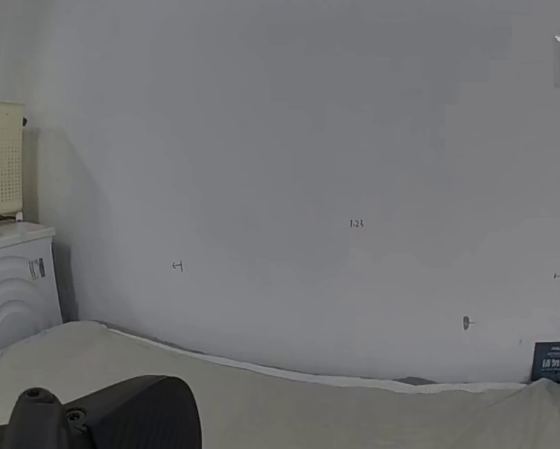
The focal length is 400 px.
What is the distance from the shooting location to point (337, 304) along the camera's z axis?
3.900 feet

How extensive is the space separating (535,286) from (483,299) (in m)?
0.16

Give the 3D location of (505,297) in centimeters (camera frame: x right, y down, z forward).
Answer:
(62.9, 22.3, 99.1)

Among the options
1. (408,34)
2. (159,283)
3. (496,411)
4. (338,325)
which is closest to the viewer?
(496,411)

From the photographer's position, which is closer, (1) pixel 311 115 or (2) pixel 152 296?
(1) pixel 311 115

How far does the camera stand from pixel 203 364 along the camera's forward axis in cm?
120.9

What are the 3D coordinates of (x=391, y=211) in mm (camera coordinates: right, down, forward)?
(312, -36, 1088)

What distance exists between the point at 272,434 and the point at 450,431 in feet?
1.37

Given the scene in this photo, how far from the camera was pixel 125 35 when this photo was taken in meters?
1.40

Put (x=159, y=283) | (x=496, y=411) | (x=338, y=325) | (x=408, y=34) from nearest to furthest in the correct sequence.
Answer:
(x=496, y=411) < (x=408, y=34) < (x=338, y=325) < (x=159, y=283)

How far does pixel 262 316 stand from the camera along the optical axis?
50.95 inches

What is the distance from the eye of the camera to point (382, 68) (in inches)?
41.03

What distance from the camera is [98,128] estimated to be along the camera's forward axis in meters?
1.50

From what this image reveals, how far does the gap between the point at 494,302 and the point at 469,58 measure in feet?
2.34

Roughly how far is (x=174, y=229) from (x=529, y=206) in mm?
1149

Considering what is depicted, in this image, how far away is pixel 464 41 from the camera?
938 mm

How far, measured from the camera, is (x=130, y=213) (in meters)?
1.47

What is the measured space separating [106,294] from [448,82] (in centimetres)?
150.3

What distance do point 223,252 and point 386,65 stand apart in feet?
2.54

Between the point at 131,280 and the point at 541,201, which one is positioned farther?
the point at 131,280

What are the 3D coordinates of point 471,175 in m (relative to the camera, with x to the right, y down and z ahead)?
(0.519, -0.134, 0.985)

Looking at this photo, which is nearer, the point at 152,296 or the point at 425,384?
the point at 425,384

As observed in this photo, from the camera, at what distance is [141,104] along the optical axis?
1.39 m
